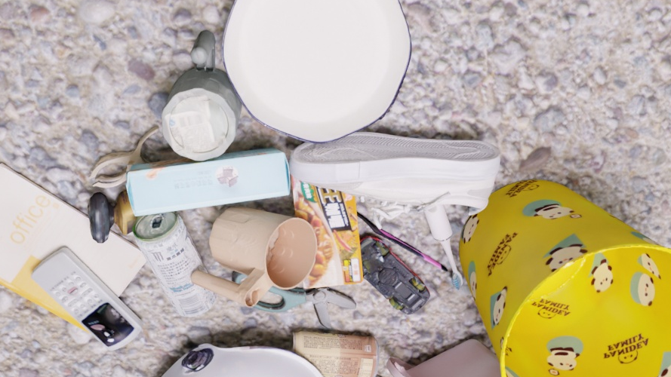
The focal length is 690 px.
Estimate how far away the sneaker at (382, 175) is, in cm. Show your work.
Edge pixels: (289, 161), (496, 178)
Actual size parallel to the image plane ≈ 24.2 cm
Size in the image = √((496 − 289)² + (178 − 161)²) = 208 px
Distance = focal length × actual size ÷ size in the image = 690 × 24.2 ÷ 208 = 80.3 cm
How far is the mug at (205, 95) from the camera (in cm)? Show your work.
Edge pixels: (214, 35), (168, 143)
Actual size parallel to the image plane ≈ 12.8 cm
Size in the image = √((214 − 168)² + (143 − 35)²) = 117 px
Distance = focal length × actual size ÷ size in the image = 690 × 12.8 ÷ 117 = 75.5 cm
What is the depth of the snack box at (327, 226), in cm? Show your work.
Edge pixels: (294, 177), (307, 288)
Actual size parallel to the image plane ≈ 13.8 cm
Size in the image = √((307 − 294)² + (288 − 177)²) = 112 px
Distance = focal length × actual size ÷ size in the image = 690 × 13.8 ÷ 112 = 85.0 cm
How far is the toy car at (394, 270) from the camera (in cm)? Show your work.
Edge pixels: (361, 236), (426, 303)
Actual size parallel to the image plane ≈ 12.1 cm
Size in the image = √((426 − 361)² + (303 − 236)²) = 93 px
Distance = focal length × actual size ÷ size in the image = 690 × 12.1 ÷ 93 = 89.8 cm
